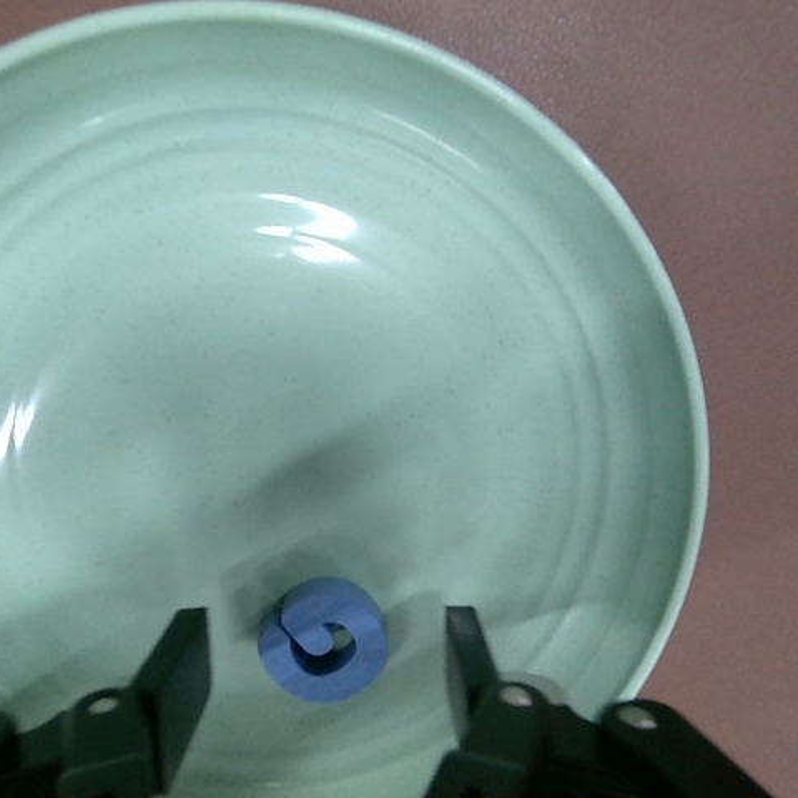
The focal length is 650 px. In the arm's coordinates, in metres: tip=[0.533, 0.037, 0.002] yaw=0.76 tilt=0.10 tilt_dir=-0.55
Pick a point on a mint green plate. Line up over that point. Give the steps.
Mint green plate: at (233, 303)
Spot straight below the gripper: (325, 635)
Offset right in the image ≈ -0.018 m
Offset up in the image ≈ 0.084 m
Image right, in the arm's axes = (cos(yaw), sin(yaw)) = (cos(0.76), sin(0.76)) = (0.725, 0.689)
Image up, in the arm's axes = (-sin(yaw), cos(yaw)) = (-0.689, 0.725)
Move = offset right × image right + offset up × image up = -0.018 × (0.725, 0.689) + 0.084 × (-0.689, 0.725) = (-0.071, 0.048) m
Target = tip + move = (0.533, 0.037) + (-0.071, 0.048) = (0.462, 0.085) m
Distance to move = √((-0.071)² + 0.048²) = 0.086 m
Lined up before the move (within 0.02 m)? 0.086 ≥ 0.02, so no
